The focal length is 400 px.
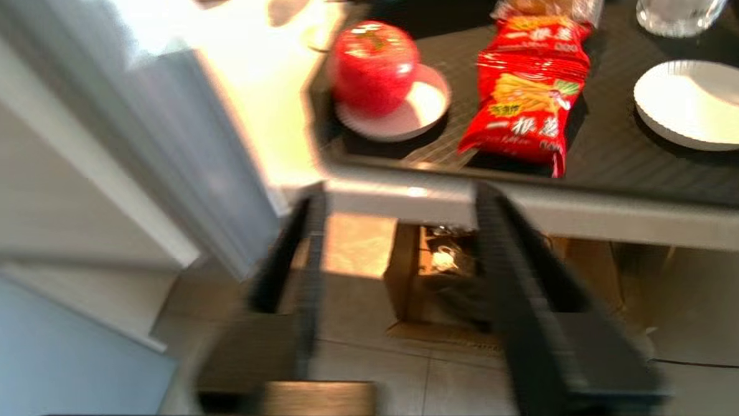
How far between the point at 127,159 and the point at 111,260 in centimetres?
16.0

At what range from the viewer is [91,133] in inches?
9.05

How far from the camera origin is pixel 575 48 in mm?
346

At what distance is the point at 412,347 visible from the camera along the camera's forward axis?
109.5cm

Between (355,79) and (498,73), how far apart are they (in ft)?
0.419

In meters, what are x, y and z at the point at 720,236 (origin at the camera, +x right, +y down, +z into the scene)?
(0.262, 0.021, 0.302)

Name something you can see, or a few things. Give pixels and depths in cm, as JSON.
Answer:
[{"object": "counter", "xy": [591, 218], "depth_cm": 32.1}, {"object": "black tray", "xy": [622, 166], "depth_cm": 33.0}, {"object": "large red apple", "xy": [373, 63], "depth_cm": 35.1}, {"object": "red snack packet", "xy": [526, 94], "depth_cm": 33.2}, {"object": "empty white saucer", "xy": [703, 104], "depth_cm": 34.0}]

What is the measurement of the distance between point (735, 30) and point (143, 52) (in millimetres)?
522

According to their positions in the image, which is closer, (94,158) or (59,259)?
(94,158)

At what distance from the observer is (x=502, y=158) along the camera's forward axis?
0.355m

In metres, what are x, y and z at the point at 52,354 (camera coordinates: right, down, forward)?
(-0.603, 0.278, 0.771)

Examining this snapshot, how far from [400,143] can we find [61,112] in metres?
0.256

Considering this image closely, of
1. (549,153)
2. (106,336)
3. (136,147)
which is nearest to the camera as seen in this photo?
(136,147)

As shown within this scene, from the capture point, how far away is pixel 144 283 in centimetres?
109.4

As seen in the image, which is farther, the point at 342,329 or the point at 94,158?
the point at 342,329

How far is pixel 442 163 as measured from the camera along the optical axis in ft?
1.197

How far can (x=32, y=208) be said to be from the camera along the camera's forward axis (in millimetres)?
297

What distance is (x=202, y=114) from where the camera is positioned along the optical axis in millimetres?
267
